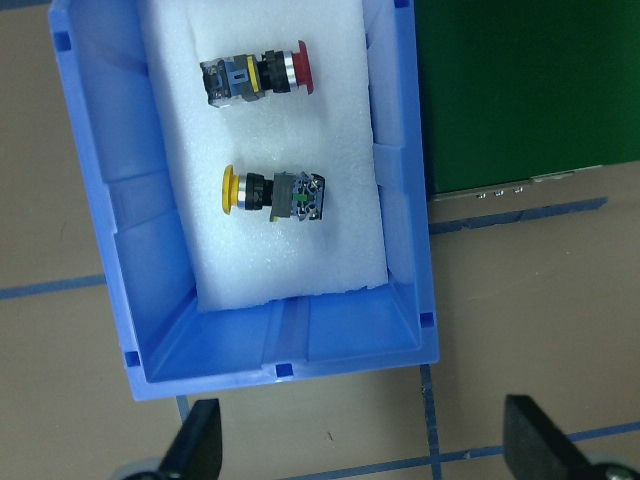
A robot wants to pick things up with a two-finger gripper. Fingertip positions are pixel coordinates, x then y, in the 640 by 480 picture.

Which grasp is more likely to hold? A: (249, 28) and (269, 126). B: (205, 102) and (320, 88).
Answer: B

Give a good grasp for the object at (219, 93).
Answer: [[202, 86], [317, 67]]

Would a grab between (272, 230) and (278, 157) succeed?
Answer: No

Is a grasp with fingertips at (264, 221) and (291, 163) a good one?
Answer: No

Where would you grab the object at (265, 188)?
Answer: [[220, 183], [329, 207]]

